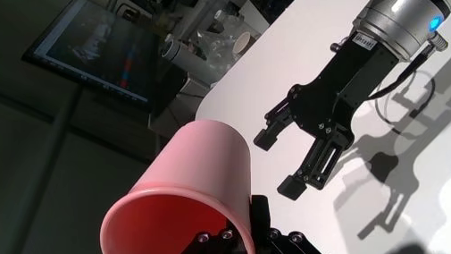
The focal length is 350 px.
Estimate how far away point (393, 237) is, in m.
0.324
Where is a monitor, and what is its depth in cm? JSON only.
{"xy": [98, 58], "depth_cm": 110.3}
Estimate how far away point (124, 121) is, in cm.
155.9
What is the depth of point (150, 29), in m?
1.733
